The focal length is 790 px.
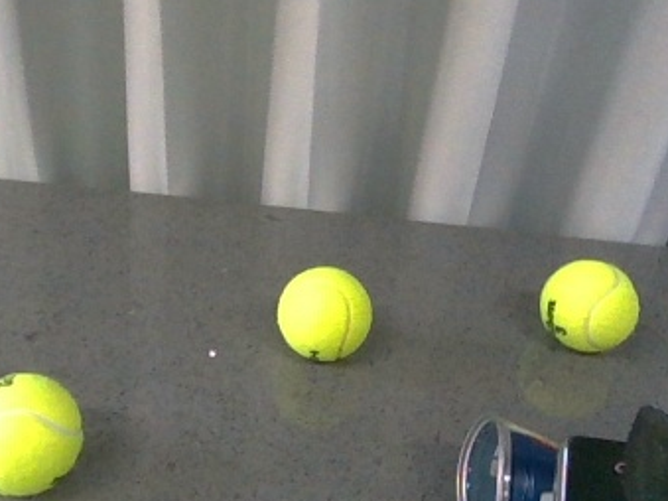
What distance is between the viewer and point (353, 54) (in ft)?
2.307

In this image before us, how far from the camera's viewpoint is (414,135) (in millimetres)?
749

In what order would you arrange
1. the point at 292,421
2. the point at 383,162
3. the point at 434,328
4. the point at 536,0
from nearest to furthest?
1. the point at 292,421
2. the point at 434,328
3. the point at 536,0
4. the point at 383,162

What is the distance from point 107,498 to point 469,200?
46.2 centimetres

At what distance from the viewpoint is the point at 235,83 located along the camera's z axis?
28.58 inches

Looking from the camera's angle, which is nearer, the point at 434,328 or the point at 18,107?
the point at 434,328

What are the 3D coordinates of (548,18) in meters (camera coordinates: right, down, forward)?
(0.177, -0.193, 0.691)

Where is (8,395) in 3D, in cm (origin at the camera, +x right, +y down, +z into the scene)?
(-17.5, 7.8, 40.3)

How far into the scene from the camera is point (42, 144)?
75.5cm

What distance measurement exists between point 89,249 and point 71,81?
180 millimetres

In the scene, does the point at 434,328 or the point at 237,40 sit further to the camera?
the point at 237,40

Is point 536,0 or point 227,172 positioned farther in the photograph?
point 227,172

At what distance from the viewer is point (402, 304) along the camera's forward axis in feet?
2.136

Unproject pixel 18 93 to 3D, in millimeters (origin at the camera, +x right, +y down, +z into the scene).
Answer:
(-299, -149, 719)

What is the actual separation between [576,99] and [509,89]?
0.065 meters

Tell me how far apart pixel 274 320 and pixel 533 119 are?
30.7 cm

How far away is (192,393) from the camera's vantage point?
520mm

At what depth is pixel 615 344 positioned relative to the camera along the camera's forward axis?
612mm

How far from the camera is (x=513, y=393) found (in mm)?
567

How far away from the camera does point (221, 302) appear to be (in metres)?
0.619

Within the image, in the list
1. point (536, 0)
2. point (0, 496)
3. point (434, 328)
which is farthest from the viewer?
point (536, 0)

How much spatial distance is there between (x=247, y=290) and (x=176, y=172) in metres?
0.185
